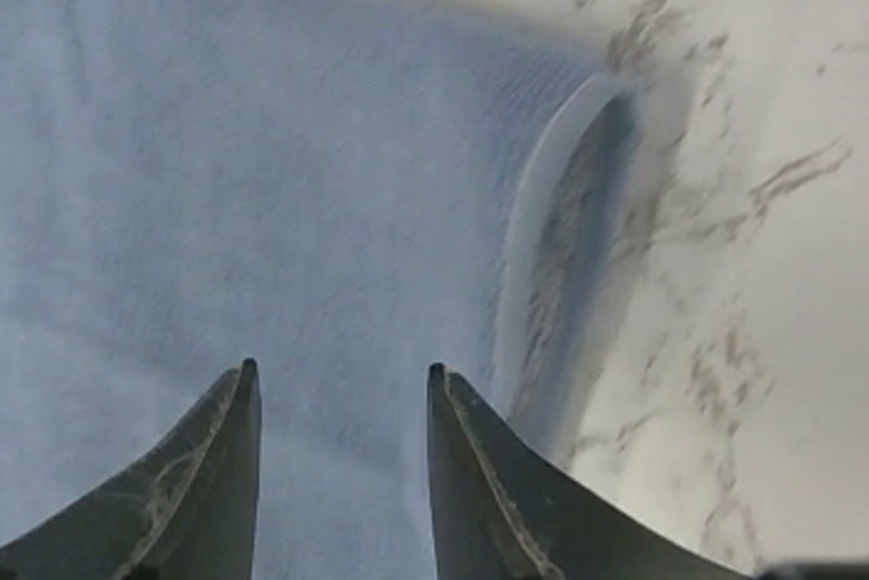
gripper tip distance to the blue towel seen at (119, 166) - 13.1 centimeters
